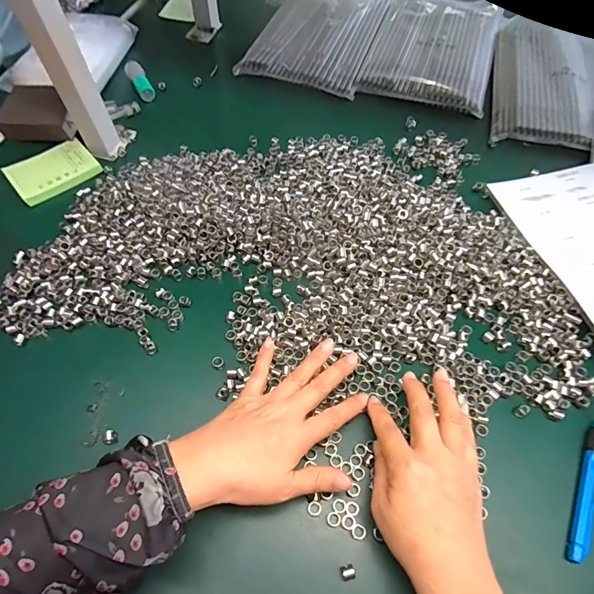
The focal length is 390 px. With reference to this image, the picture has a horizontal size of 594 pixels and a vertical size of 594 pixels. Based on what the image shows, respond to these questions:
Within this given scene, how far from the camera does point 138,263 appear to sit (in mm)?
421

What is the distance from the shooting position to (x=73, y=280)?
413 millimetres

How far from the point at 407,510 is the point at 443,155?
1.481 ft

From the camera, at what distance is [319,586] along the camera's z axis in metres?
0.259

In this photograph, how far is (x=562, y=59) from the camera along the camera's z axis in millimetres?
638

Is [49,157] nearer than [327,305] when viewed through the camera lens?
No

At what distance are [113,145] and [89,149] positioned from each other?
3.2 centimetres

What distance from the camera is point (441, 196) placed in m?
0.484

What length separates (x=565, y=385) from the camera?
34.4 centimetres

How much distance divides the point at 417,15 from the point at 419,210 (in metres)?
0.460

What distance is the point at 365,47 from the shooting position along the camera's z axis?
2.158ft

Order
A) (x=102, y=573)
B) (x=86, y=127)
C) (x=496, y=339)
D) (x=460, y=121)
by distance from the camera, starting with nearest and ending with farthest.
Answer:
(x=102, y=573), (x=496, y=339), (x=86, y=127), (x=460, y=121)

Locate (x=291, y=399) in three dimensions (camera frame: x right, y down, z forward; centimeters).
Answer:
(-0.4, 8.3, 30.5)

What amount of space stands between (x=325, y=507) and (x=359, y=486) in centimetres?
3.2

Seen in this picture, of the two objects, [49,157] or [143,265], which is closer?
[143,265]

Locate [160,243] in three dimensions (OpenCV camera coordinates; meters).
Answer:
(-0.147, -0.055, 0.433)

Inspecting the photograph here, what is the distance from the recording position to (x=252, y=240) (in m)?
0.436

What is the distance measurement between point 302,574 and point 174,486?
0.398 feet

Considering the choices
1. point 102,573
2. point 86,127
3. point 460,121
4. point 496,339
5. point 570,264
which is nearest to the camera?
point 102,573

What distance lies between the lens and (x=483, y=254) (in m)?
0.415

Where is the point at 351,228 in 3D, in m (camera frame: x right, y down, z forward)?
(0.059, -0.071, 0.428)

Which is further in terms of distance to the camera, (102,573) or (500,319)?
(500,319)

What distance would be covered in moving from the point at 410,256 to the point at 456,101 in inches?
12.73
